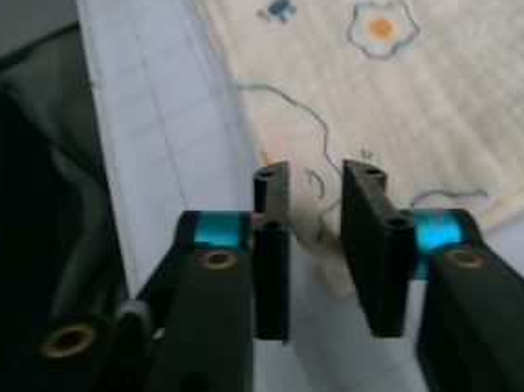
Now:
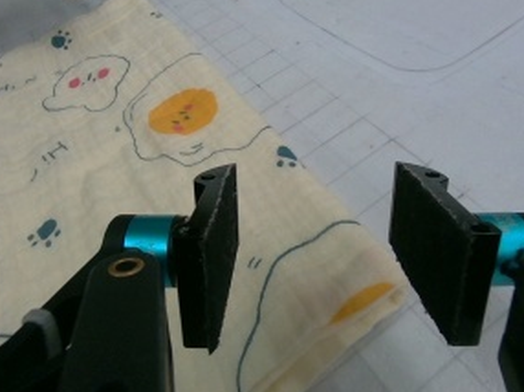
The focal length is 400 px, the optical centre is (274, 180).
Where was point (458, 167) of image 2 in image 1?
out of view
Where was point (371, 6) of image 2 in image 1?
out of view
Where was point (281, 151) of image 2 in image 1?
out of view
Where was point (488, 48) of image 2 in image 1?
out of view
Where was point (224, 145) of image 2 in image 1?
out of view
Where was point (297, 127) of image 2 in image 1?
out of view
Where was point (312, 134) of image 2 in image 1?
out of view
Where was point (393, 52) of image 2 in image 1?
out of view
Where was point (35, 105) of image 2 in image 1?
out of view
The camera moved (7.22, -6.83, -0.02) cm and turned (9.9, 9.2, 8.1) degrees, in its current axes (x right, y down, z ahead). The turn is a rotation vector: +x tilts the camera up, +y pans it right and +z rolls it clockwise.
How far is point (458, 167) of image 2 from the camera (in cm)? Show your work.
Match in image 1: out of view, so can't triangulate
Depth by eye ≈ 16.3 cm
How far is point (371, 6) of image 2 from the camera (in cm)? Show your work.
Match in image 1: out of view, so can't triangulate
Depth by eye ≈ 24.0 cm
